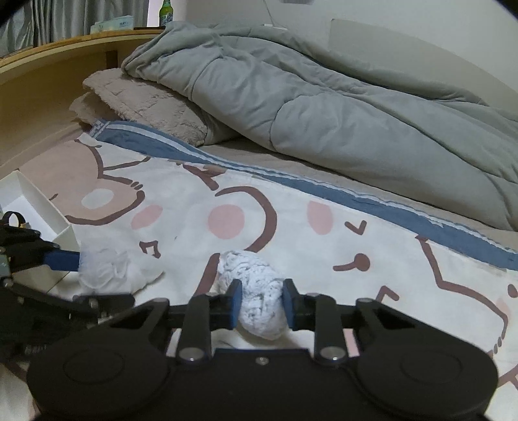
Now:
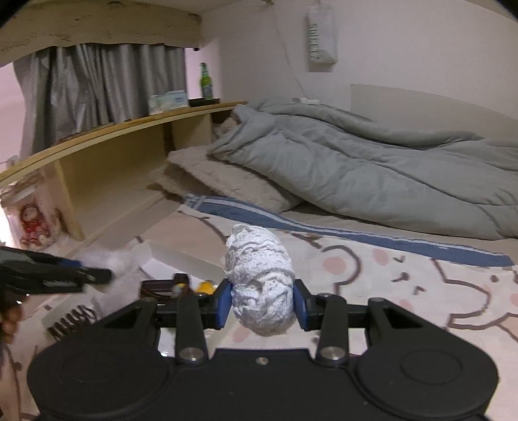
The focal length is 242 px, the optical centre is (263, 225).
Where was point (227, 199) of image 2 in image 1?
[127, 123]
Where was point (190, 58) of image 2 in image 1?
out of view
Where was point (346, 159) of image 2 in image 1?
[301, 83]
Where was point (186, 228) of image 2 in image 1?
[70, 159]
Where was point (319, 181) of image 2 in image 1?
[251, 101]
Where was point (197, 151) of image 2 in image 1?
[117, 71]
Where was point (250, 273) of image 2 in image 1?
moved
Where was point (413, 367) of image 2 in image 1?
on the gripper
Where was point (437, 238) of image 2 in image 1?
[426, 208]
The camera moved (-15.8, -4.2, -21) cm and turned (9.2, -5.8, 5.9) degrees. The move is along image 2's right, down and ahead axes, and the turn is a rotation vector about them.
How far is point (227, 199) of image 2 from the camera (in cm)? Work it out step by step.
Same point in image 1: (127, 123)
Lens distortion: too large to triangulate
Estimated depth: about 69.0 cm
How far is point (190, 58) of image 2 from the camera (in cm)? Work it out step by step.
Same point in image 1: out of view, so can't triangulate
Estimated depth: about 114.9 cm
